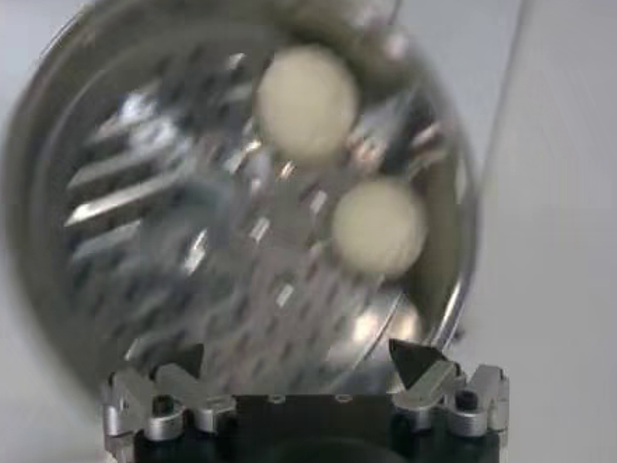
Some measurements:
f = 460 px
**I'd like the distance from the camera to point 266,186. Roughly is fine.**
35 centimeters

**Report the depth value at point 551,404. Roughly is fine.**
62 centimeters

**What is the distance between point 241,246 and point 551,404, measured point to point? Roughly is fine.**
51 centimeters

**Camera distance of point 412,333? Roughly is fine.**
35 centimeters

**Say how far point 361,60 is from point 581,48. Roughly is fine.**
46 centimeters

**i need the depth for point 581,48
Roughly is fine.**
65 centimeters

